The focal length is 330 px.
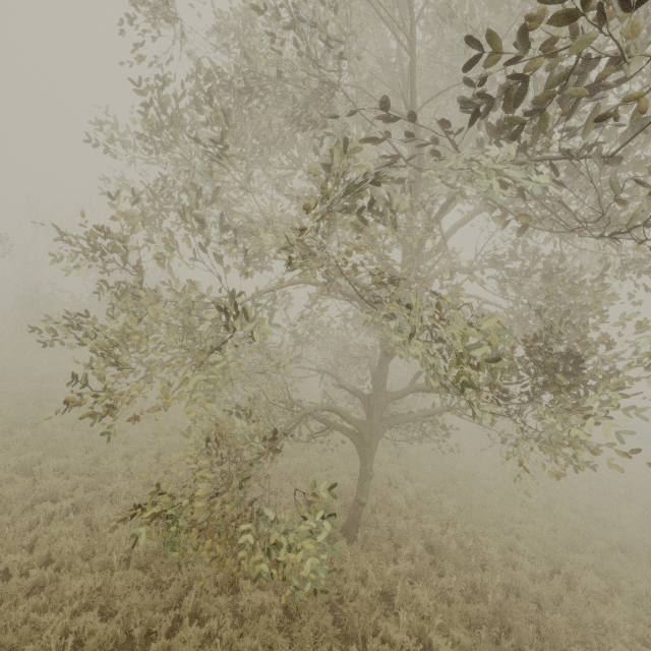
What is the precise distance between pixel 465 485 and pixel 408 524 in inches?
171

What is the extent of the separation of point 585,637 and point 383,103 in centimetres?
1134

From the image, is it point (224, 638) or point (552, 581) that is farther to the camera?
point (552, 581)

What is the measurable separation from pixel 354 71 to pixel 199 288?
5.52m

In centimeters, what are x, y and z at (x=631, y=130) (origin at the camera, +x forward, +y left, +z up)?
(248, -233, 148)

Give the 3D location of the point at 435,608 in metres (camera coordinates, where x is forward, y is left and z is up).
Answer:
(7.21, -2.45, -6.28)

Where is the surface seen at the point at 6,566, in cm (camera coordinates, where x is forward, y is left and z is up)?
(632, 619, -467)

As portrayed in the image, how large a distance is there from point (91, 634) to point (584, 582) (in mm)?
11675

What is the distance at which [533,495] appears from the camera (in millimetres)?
12852

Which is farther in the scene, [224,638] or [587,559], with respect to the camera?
[587,559]

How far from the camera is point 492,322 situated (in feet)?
11.2

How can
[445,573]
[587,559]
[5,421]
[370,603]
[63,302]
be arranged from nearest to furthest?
[370,603] → [445,573] → [587,559] → [5,421] → [63,302]

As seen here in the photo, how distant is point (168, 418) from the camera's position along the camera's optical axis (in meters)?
13.8

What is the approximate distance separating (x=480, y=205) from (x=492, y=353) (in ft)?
14.4

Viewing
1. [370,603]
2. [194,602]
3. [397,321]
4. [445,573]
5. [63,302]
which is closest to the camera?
[397,321]

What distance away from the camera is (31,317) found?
64.5ft

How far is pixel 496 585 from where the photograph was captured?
319 inches

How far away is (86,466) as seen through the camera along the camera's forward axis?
9.90m

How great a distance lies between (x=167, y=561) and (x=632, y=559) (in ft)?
46.5

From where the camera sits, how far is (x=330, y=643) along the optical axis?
20.1 ft

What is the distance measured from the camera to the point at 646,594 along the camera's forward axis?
371 inches

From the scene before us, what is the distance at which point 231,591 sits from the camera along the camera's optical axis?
7.05m

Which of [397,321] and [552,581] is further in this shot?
[552,581]
